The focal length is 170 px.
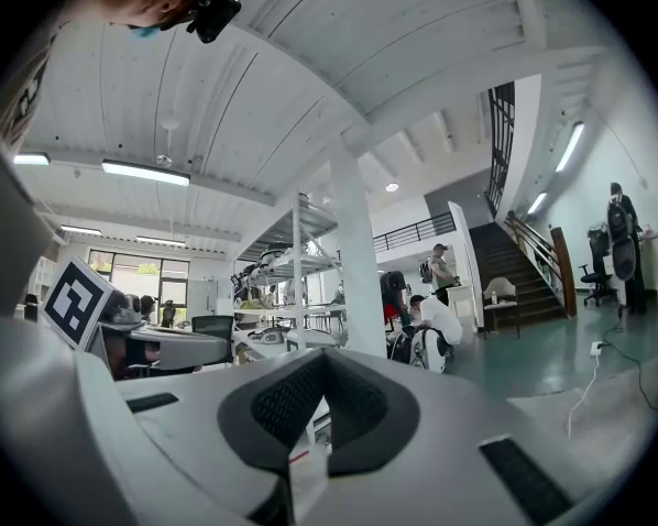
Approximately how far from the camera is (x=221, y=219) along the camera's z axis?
2.862 m

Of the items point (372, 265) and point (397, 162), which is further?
point (397, 162)

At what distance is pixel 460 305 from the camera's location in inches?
91.10

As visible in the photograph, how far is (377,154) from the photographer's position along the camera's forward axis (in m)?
4.736

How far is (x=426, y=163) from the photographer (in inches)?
202.68

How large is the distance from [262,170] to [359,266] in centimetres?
172.4

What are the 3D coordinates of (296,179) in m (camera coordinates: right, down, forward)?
(-0.420, -1.078, 2.002)

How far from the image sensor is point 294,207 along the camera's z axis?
1175 millimetres

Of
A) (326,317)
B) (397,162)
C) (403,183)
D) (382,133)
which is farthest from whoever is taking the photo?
(403,183)

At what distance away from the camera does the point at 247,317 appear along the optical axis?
4.761 meters

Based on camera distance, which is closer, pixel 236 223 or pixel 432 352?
pixel 432 352

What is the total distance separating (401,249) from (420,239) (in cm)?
80.0

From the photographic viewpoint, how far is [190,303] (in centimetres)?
372.5

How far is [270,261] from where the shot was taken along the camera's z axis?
137.9 cm

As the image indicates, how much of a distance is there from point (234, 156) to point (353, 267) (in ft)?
6.002

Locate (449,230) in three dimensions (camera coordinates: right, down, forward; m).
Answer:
(4.141, -1.111, 4.939)

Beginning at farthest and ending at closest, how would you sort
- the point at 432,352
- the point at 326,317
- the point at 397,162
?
1. the point at 397,162
2. the point at 326,317
3. the point at 432,352

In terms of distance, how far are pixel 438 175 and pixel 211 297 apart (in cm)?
843.2

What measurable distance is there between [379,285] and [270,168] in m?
1.877

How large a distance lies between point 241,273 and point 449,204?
18.419 feet

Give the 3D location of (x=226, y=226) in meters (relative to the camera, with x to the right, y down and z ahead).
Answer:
(-2.159, -0.773, 3.124)

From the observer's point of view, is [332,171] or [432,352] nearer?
[432,352]

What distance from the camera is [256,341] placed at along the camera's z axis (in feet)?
5.141
